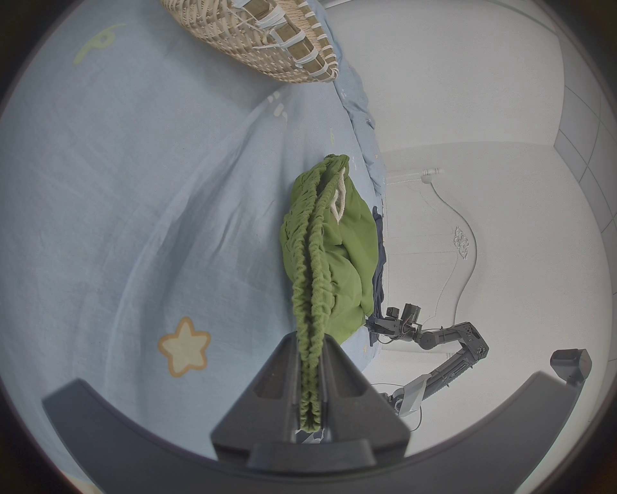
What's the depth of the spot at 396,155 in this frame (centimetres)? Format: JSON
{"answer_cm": 155.6}

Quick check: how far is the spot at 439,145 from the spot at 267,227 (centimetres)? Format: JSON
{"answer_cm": 209.2}

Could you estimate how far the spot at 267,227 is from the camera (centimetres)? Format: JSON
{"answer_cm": 15.6}

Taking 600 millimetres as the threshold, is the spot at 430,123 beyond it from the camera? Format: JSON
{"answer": true}

